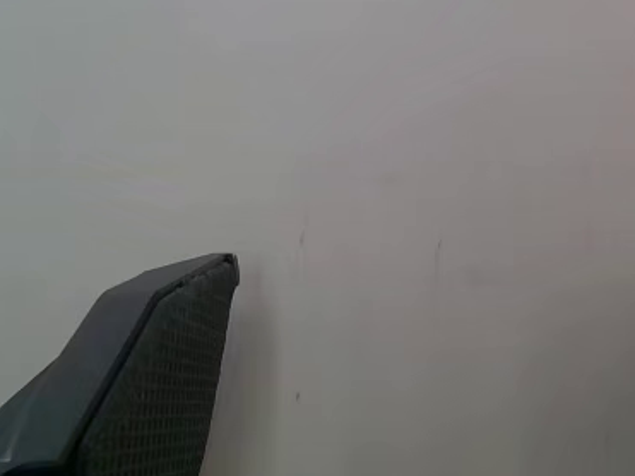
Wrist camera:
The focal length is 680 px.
How far does the spot at pixel (476, 238) lie from the point of view of this shot in m? No need to be exact. Digits only.
=> 0.11
Can you tell how far the spot at pixel (278, 281) is from the camera in m? No need to be exact. Digits only.
=> 0.11
So how far away from us is the spot at pixel (249, 293) in this picture in m? No need to be exact. Digits only.
=> 0.11
Camera-to-spot at pixel (533, 334) range in m? No need to be exact. Digits only.
=> 0.10
Estimate how far from the lens the spot at pixel (283, 238) is. Measure in m. No need to be exact. Digits only.
=> 0.11
How far back from the lens is the spot at pixel (214, 374) in m? No need to be exact. Digits only.
=> 0.09
